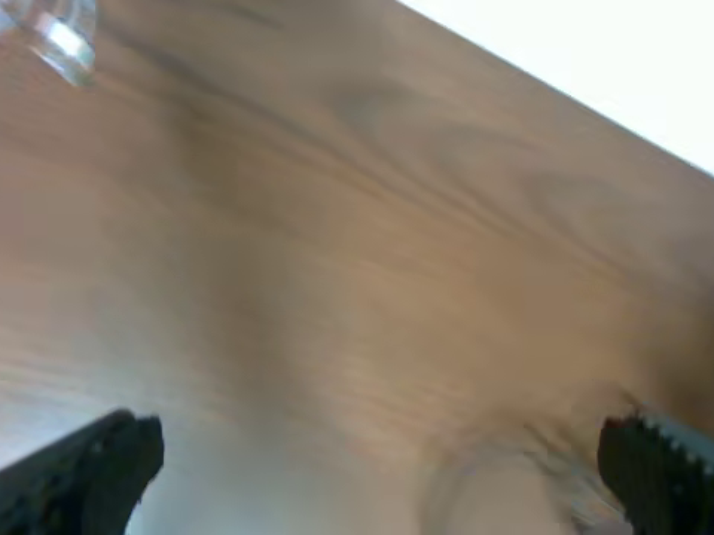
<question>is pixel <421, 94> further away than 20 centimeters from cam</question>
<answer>Yes</answer>
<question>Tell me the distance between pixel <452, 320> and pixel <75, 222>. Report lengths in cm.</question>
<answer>In the real scene, pixel <452, 320> and pixel <75, 222> are separated by 26.5 centimeters, point to point.</answer>
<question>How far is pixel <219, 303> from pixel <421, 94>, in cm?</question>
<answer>Pixel <421, 94> lies at a distance from pixel <219, 303> of about 21.7 centimeters.</answer>
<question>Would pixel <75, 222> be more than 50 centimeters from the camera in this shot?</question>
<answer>No</answer>
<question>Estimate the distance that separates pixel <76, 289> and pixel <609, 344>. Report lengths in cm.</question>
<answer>The vector from pixel <76, 289> to pixel <609, 344> has a length of 42.7 centimeters.</answer>
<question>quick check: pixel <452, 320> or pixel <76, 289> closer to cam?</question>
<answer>Pixel <452, 320> and pixel <76, 289> differ in depth, and the closer of them is pixel <76, 289>.</answer>
